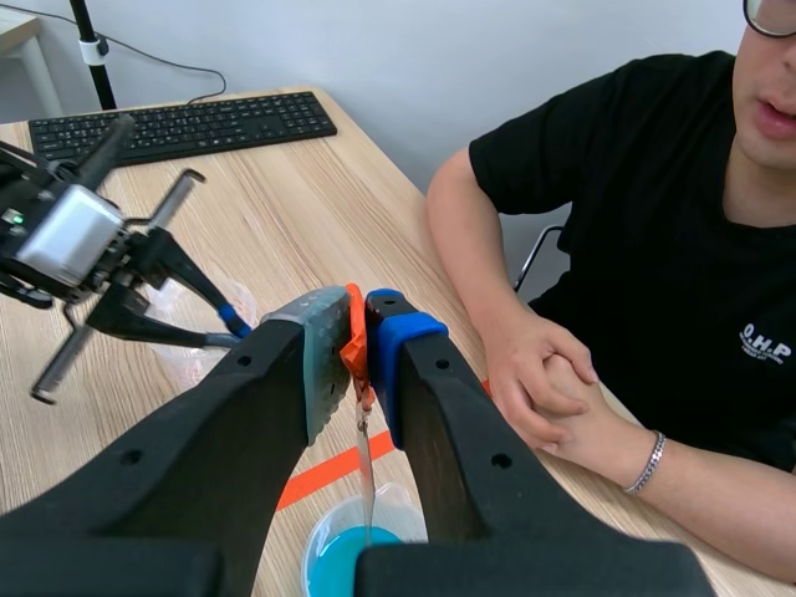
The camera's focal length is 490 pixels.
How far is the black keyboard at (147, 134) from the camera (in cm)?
68.0
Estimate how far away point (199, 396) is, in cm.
7.5
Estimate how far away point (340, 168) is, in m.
0.737
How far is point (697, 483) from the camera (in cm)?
42.6
